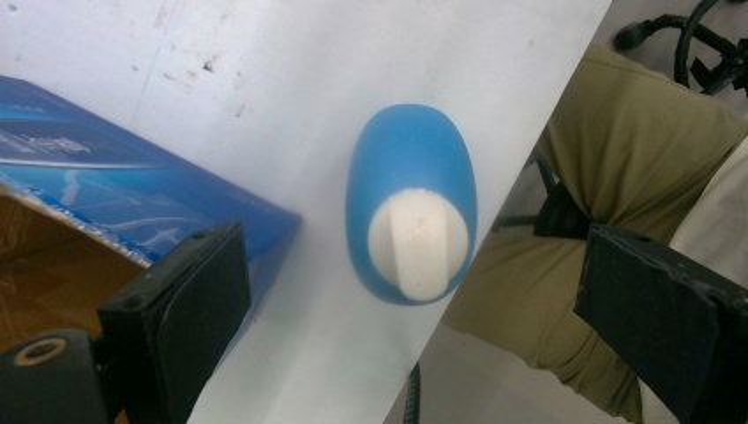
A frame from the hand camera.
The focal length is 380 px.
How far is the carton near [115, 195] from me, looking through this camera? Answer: Around 18.4 centimetres.
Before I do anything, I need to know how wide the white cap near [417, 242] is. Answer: 3.2 centimetres
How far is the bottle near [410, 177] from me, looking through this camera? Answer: Roughly 13.1 centimetres.
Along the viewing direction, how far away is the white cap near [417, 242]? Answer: The depth is 11.6 centimetres.
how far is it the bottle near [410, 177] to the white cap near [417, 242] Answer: Roughly 2.6 centimetres in a straight line.
